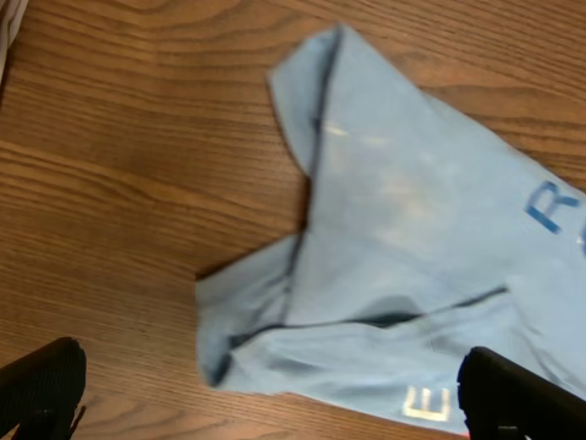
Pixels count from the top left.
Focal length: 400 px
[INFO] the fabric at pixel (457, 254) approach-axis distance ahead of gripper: 15.4cm.
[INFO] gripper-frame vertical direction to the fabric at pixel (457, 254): Down.
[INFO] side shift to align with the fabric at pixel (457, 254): Right by 12.1cm.
